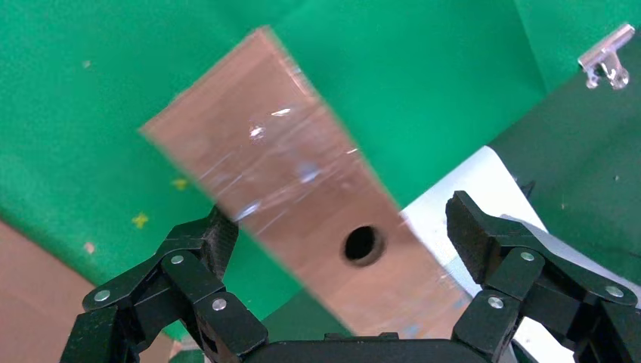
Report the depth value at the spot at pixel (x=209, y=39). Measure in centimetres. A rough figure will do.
About 31 cm.
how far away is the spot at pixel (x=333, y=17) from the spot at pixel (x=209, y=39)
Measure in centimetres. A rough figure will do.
Close to 12 cm.
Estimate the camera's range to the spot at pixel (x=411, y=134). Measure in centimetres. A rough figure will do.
I'd say 41 cm.
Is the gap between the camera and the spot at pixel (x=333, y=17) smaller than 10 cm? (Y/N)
N
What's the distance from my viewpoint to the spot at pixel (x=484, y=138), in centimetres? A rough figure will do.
I'd estimate 45 cm.
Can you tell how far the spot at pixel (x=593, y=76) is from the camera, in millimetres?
The spot at pixel (x=593, y=76) sits about 447 mm away.
